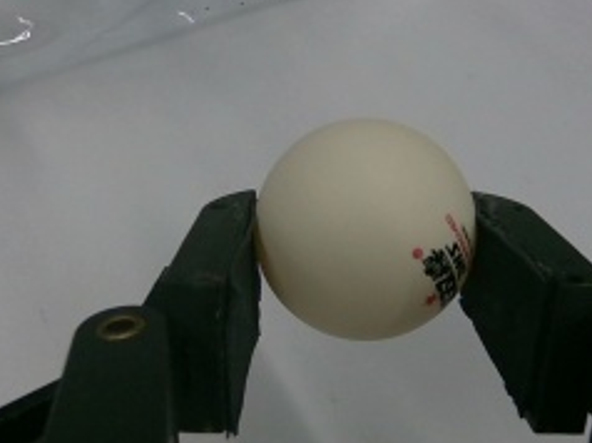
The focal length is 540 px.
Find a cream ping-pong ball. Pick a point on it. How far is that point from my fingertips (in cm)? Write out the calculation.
Where the fingertips would meet: at (359, 245), depth ≈ 11.2 cm
Cream ping-pong ball: at (364, 207), depth ≈ 7.6 cm
Forward = object depth - fingertip depth = 7.6 - 11.2 = -3.6 cm
Right of the fingertips ≈ -0.2 cm
Down from the fingertips ≈ -0.8 cm
Distance = √(forward² + right² + down²) = √((-3.6)² + (-0.2)² + (-0.8)²) = 3.7 cm
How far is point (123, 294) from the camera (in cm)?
16.7
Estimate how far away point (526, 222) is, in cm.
8.7
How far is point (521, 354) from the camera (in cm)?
7.7
